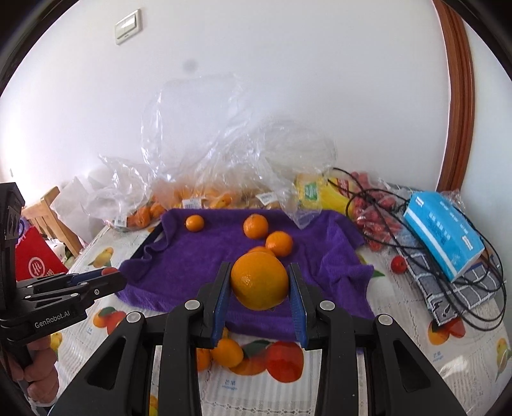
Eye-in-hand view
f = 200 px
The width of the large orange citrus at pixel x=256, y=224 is 1.6 inches.
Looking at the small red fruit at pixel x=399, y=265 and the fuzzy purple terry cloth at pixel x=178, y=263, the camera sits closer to the small red fruit.
